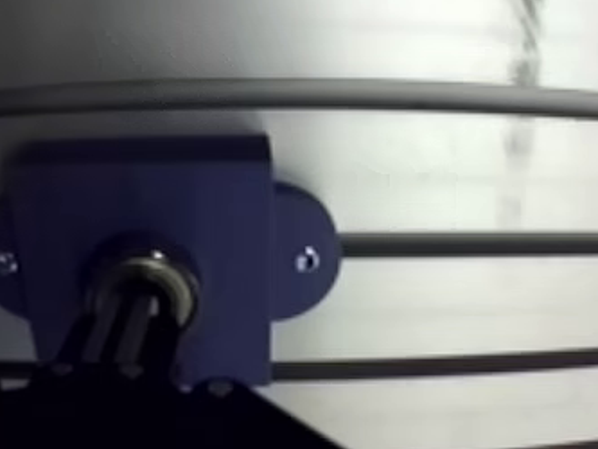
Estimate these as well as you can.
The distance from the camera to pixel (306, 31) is 7.6in.
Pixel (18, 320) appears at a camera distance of 9.0in.
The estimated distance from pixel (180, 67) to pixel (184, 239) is 2.0in.
